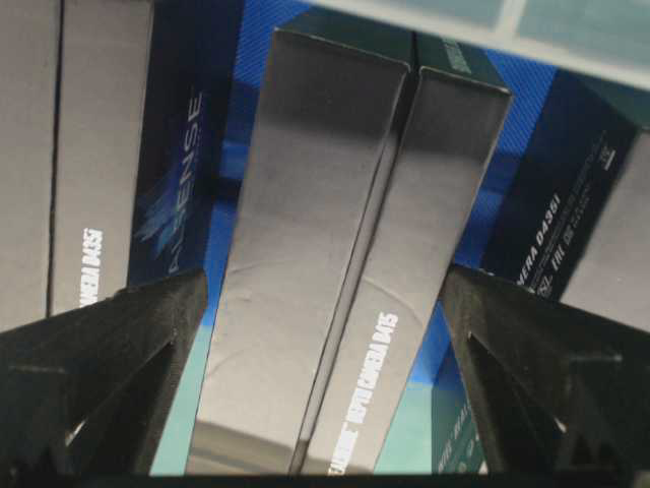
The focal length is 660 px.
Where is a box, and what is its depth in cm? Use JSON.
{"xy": [337, 68], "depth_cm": 14.0}
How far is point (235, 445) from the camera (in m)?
0.192
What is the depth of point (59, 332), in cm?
10.9
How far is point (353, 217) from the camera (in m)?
0.155
